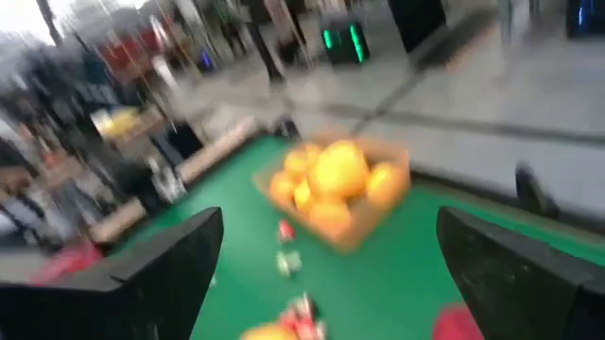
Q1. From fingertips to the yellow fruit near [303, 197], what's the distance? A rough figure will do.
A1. 41 cm

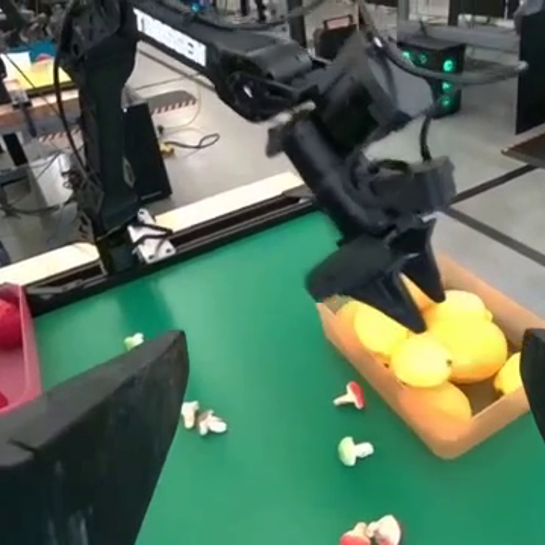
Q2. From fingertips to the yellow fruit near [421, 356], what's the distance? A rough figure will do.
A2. 40 cm

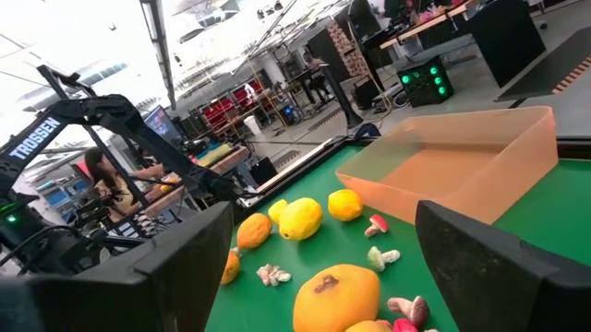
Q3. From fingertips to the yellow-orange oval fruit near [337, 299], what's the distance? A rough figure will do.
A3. 19 cm

